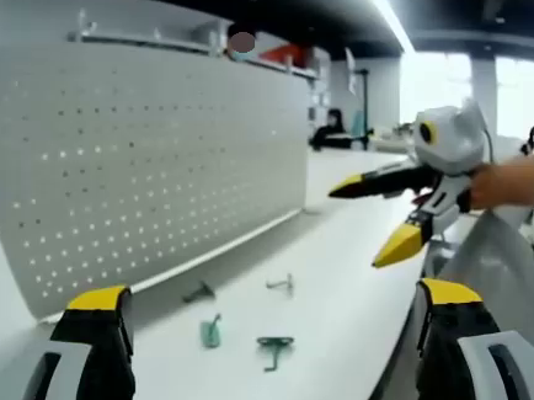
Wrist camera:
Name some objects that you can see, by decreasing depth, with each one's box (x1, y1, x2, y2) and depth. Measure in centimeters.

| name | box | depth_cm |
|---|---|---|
| green hook | [201, 314, 221, 348] | 27.2 |
| green hook | [257, 337, 294, 372] | 26.4 |

